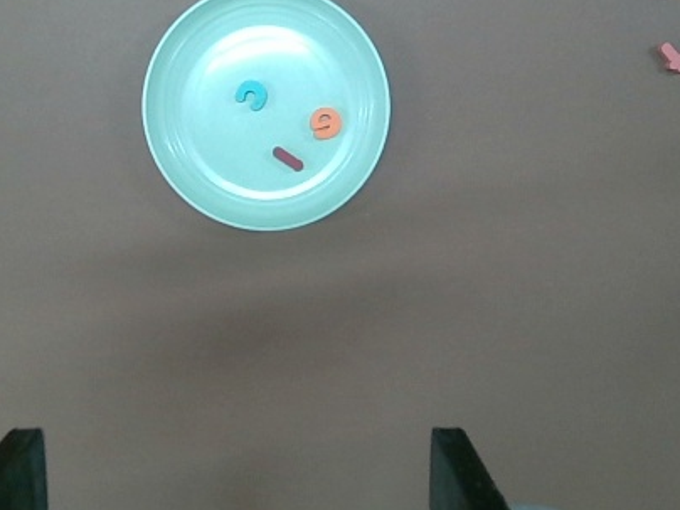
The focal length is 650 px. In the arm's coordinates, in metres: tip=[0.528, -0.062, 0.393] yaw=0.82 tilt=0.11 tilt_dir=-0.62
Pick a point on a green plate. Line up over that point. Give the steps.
Green plate: at (228, 164)
Going straight down, the gripper lands at: (262, 177)
Offset right in the image ≈ -0.028 m
Offset up in the image ≈ 0.012 m
Image right, in the arm's axes = (cos(yaw), sin(yaw)) = (cos(0.82), sin(0.82)) = (0.682, 0.731)
Image up, in the arm's axes = (-sin(yaw), cos(yaw)) = (-0.731, 0.682)
Move = offset right × image right + offset up × image up = -0.028 × (0.682, 0.731) + 0.012 × (-0.731, 0.682) = (-0.028, -0.012) m
Target = tip + move = (0.528, -0.062) + (-0.028, -0.012) = (0.500, -0.074) m
Length of the move = √((-0.028)² + (-0.012)²) = 0.030 m
Lined up already (within 0.02 m)? 0.030 ≥ 0.02, so no
